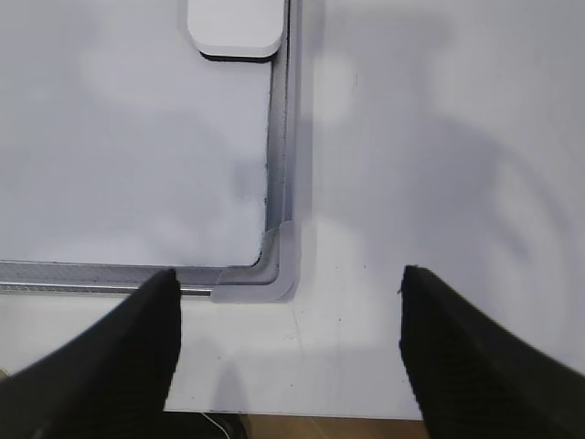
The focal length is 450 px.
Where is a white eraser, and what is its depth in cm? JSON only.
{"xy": [226, 27], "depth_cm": 29.7}
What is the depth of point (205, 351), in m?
0.266
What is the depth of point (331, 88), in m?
0.321
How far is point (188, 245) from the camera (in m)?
0.276
